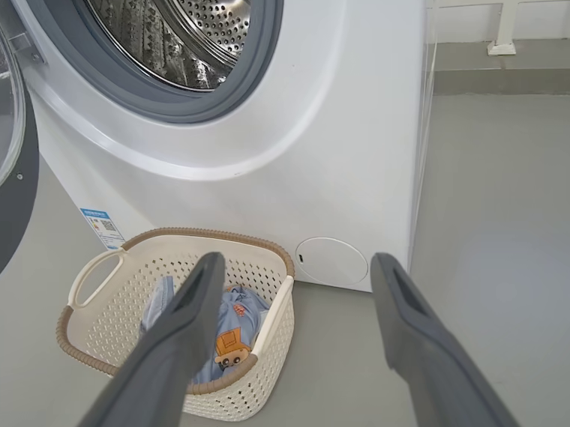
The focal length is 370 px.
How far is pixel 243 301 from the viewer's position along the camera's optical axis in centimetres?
49.4

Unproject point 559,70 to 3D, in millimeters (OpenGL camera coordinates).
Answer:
(650, 339, -862)

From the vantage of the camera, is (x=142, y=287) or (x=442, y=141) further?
(x=442, y=141)

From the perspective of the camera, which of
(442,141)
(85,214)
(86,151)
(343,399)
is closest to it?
(343,399)

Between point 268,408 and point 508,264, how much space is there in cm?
40.2

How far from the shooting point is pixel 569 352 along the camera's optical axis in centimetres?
44.7

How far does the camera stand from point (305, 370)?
1.617 feet

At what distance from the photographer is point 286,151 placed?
420mm

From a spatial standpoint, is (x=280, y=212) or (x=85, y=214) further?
(x=85, y=214)

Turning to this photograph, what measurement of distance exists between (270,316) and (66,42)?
1.336 ft

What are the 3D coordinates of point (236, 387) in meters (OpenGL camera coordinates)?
(-0.048, -0.170, -0.368)

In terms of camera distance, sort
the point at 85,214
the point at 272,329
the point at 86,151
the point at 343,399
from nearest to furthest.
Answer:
the point at 272,329 → the point at 343,399 → the point at 86,151 → the point at 85,214

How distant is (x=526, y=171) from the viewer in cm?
70.8

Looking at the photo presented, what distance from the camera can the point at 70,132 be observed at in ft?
1.721

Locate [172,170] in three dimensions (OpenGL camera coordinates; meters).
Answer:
(-0.159, 0.061, -0.520)

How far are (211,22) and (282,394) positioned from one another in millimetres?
604

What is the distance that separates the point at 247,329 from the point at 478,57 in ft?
3.092

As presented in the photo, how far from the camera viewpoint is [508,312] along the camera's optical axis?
19.72 inches

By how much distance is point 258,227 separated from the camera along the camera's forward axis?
52.8cm

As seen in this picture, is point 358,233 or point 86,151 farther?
point 86,151

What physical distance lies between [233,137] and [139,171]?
0.169 meters

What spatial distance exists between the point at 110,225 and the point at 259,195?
0.334 m

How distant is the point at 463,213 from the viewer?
2.148ft
